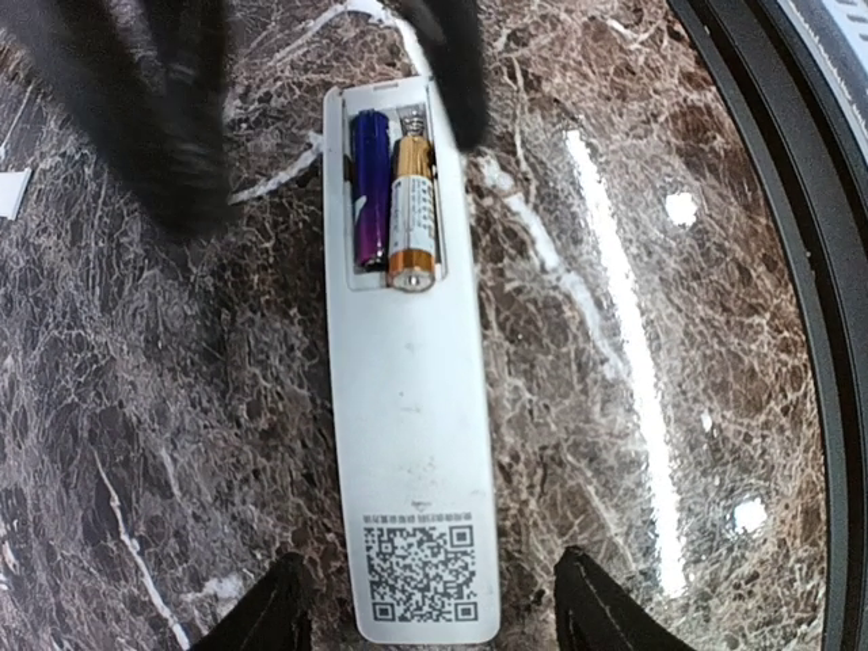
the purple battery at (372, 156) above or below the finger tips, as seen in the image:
Above.
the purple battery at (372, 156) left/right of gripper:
Left.
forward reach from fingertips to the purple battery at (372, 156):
0.057 metres.
